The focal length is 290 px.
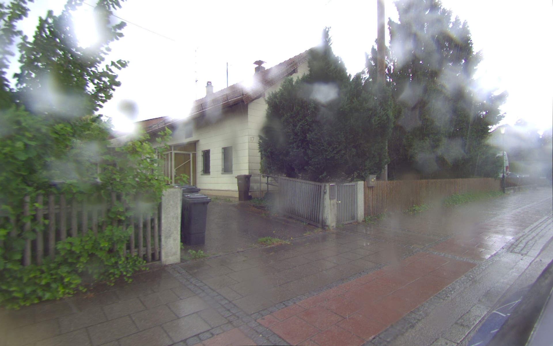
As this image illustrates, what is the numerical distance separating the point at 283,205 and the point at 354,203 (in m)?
1.96

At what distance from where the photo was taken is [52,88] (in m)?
3.62

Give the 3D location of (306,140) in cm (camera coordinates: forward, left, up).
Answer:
(795, -94, 79)

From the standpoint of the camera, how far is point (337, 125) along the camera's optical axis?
7320mm

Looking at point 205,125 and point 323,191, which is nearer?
point 323,191

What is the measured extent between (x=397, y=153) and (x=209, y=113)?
382 inches

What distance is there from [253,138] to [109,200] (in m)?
8.13

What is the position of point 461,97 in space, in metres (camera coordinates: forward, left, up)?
(13.88, -9.17, 3.38)

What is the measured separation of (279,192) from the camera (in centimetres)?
830

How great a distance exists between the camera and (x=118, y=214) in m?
3.83

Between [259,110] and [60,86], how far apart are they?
27.4ft

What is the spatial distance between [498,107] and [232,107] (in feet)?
36.6

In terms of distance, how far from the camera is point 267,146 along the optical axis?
346 inches

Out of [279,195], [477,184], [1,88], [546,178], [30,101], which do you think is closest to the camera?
[30,101]

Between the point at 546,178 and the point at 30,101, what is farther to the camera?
the point at 546,178

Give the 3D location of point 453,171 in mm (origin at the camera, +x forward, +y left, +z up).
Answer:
(17135, -10838, -104)

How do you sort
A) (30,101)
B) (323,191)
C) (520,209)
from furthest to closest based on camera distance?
1. (520,209)
2. (323,191)
3. (30,101)

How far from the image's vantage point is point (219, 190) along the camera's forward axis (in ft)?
42.7

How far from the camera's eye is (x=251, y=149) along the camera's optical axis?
11499mm

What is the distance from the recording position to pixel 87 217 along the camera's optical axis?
3.73 meters

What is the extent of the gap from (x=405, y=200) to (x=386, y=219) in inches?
72.7

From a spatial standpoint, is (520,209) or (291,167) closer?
(291,167)

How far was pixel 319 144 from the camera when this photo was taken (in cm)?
762
